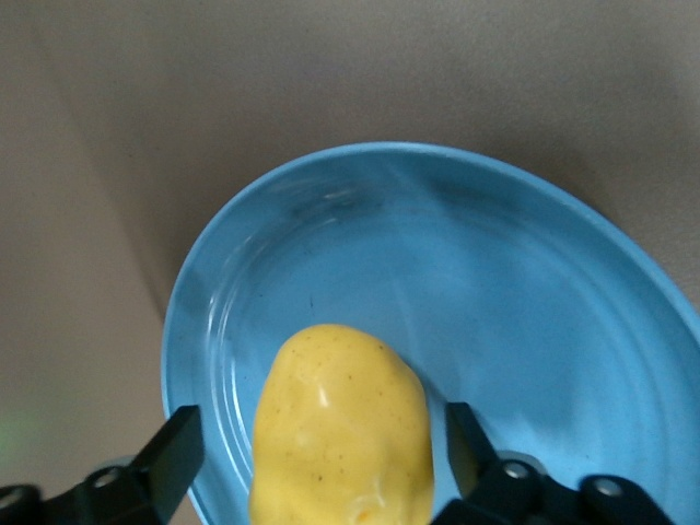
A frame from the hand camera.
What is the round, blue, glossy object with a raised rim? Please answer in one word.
Plate
Tell me if the spot at [513, 450] is farther away than the spot at [10, 132]. (Y/N)
N
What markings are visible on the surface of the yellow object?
Small dark specks
Estimate the camera's range to the spot at [415, 199].
138 mm or so.
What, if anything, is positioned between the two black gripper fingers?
A yellow, potato-like object
